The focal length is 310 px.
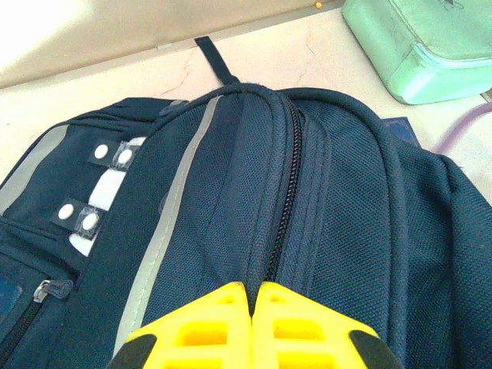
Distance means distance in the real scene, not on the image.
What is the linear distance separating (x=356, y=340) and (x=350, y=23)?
620mm

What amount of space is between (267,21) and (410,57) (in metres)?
0.247

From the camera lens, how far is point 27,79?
1.422 ft

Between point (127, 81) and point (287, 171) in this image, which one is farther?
point (127, 81)

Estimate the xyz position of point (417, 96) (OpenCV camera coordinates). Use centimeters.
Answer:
(27.5, -14.1, 48.9)

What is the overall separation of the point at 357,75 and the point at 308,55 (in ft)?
0.296

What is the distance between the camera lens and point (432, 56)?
0.432 meters

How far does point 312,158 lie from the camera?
113 mm

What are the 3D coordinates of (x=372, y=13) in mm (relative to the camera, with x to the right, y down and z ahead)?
(211, -284, 507)

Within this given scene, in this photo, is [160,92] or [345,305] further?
[160,92]

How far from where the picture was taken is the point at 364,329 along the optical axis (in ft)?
0.211

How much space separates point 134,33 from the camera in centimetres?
46.3

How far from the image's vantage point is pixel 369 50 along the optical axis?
1.723 feet

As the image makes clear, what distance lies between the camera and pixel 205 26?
0.516 metres

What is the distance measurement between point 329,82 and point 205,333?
497 millimetres

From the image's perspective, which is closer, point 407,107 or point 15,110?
point 15,110

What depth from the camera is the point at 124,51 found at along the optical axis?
0.477 m

